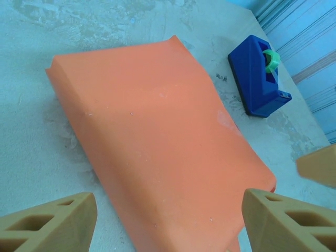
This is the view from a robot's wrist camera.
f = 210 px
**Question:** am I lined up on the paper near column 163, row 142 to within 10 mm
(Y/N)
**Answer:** N

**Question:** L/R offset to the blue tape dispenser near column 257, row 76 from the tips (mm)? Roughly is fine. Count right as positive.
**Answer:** 169

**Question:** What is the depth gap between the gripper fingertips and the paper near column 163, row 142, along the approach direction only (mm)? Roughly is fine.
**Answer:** 84

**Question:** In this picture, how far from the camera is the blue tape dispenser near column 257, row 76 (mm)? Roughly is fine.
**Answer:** 383

